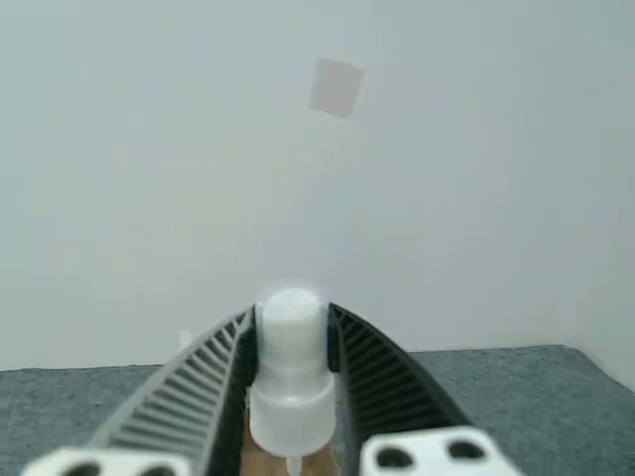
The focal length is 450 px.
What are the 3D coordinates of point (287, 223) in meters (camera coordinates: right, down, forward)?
(-0.035, -0.020, 0.563)

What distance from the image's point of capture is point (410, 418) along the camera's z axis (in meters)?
0.09

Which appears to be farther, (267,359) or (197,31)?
(197,31)

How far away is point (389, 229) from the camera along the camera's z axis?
2.029ft

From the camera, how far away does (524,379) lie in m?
0.69

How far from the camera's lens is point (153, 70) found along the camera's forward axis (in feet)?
1.50

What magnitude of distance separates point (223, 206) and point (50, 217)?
17.9 centimetres

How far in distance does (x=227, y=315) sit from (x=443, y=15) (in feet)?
1.49

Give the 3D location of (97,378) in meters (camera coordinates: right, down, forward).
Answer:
(-0.250, 0.159, 0.515)

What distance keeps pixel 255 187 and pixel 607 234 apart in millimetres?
630

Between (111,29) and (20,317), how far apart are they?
0.32 m

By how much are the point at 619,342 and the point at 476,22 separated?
0.57m

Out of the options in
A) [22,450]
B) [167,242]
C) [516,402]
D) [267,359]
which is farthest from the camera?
[516,402]

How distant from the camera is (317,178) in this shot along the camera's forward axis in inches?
21.87

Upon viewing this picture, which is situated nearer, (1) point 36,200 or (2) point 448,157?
(1) point 36,200

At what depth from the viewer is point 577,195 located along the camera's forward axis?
0.72 metres

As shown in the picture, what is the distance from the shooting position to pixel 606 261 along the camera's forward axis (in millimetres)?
770

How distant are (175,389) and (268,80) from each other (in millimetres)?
457

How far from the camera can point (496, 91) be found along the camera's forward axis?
599 mm

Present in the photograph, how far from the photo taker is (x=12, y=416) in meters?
0.44

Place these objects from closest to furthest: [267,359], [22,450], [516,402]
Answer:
1. [267,359]
2. [22,450]
3. [516,402]

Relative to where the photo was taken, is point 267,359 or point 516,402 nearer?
point 267,359

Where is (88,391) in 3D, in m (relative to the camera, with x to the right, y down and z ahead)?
(-0.248, 0.166, 0.492)
